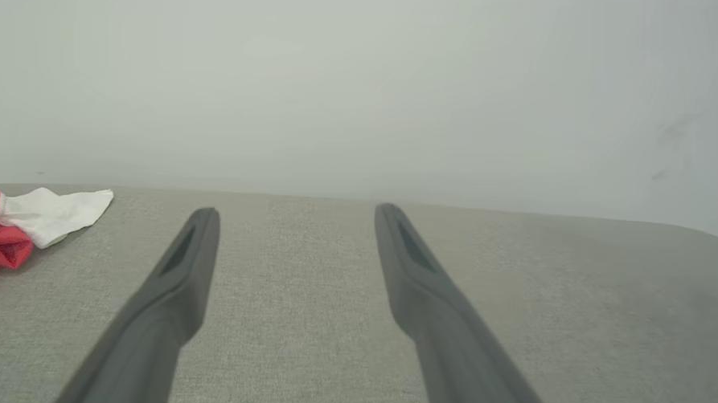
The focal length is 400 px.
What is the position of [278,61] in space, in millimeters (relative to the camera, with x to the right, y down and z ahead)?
(-118, -207, 567)

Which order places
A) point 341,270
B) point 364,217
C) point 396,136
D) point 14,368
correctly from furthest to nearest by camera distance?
point 396,136 > point 364,217 > point 341,270 > point 14,368

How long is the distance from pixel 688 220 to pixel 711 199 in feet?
0.20

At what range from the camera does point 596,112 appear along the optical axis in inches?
28.36

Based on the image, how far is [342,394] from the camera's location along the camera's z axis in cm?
23.9

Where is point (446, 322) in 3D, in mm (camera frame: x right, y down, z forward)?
(15, 21, 71)

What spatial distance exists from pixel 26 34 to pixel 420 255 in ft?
2.15

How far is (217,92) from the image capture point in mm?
566

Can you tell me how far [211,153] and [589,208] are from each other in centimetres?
71.6

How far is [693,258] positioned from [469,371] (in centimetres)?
59.8

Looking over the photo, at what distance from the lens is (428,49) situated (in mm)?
607

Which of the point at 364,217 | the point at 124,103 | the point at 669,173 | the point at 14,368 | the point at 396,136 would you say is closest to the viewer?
the point at 14,368

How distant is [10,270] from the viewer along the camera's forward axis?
27.2 cm

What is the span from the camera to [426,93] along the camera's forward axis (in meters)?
0.64

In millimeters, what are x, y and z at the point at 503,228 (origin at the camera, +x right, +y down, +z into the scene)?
(171, 32, 490)

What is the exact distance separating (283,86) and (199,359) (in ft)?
1.45

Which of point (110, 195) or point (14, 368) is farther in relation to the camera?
point (110, 195)

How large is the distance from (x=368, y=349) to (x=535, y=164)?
0.58 metres

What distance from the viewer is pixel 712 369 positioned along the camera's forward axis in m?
0.32

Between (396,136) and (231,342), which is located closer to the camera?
(231,342)

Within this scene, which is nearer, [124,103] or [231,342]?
[231,342]

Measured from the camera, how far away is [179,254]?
0.277 ft

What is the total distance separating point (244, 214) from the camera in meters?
0.42
